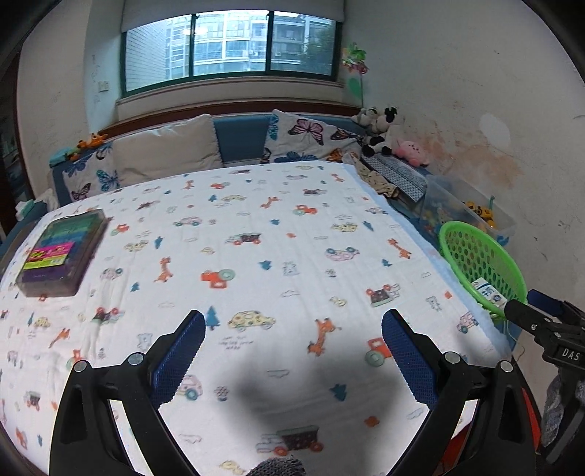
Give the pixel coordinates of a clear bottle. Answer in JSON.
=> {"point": null}
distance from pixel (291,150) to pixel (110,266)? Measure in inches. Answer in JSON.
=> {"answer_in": 42.8}
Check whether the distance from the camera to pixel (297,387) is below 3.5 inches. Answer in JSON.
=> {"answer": false}
